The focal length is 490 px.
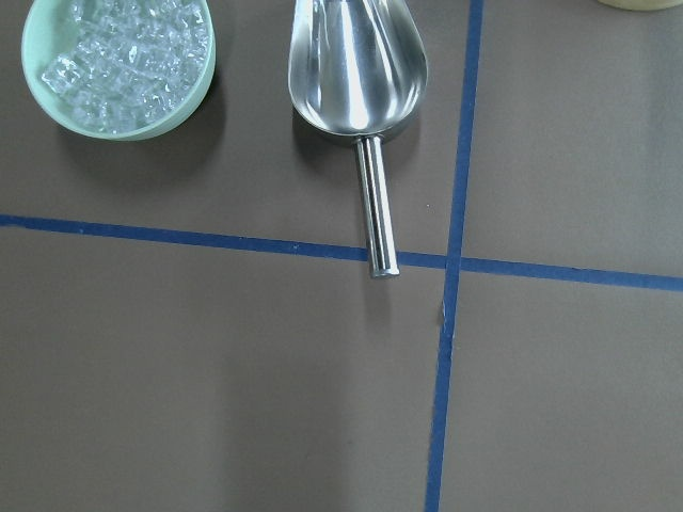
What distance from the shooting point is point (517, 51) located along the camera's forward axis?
37.5 centimetres

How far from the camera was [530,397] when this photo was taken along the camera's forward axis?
0.356 meters

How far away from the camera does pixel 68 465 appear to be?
1.224ft

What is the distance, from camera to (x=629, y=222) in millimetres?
360

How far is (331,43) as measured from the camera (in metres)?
0.359

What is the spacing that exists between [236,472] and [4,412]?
0.187 m

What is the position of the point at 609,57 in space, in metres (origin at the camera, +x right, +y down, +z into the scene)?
(0.201, -0.149, 0.370)

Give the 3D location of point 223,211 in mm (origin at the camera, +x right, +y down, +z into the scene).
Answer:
(-92, -33, 380)

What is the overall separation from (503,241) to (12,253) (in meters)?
0.381

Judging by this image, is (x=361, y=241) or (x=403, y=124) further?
(x=361, y=241)

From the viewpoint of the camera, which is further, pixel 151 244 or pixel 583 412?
pixel 151 244

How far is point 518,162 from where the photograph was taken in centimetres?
36.8

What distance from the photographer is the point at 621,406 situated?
13.84 inches

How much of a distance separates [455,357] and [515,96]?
0.201 meters

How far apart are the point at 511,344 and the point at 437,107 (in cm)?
18.5

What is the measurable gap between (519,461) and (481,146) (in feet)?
0.758

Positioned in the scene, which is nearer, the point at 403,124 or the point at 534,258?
the point at 403,124

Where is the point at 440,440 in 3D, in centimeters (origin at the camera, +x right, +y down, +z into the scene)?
(7.1, 13.5, 35.7)

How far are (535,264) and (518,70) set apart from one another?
0.482 feet

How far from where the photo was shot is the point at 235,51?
389mm

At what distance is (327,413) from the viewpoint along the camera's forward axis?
1.195 feet
